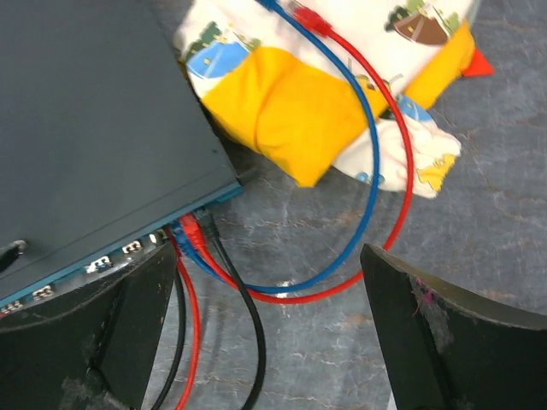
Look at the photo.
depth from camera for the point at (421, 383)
Approximately 0.091 m.
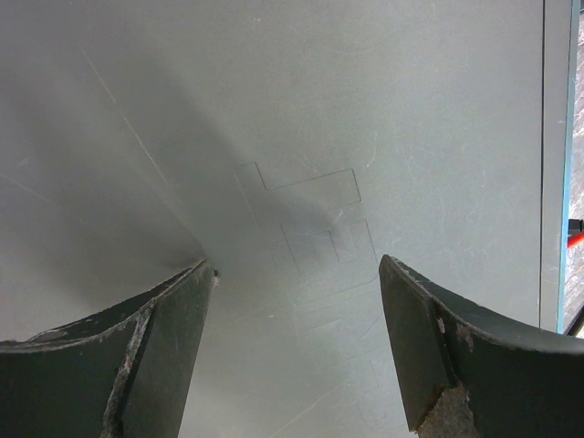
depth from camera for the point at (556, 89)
Approximately 0.174 m.
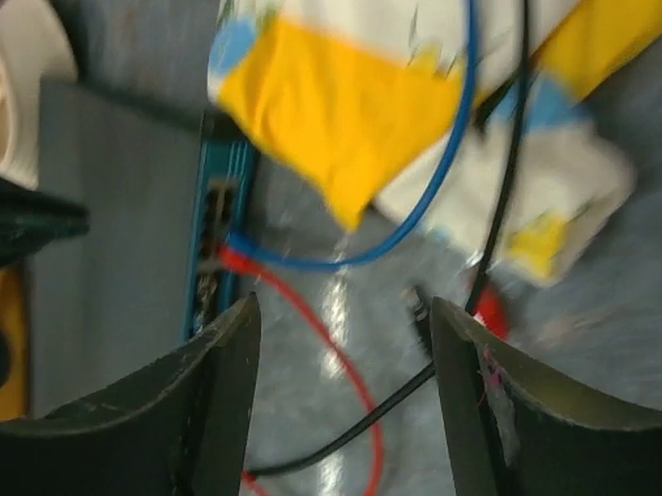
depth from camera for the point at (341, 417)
Approximately 0.366 m.
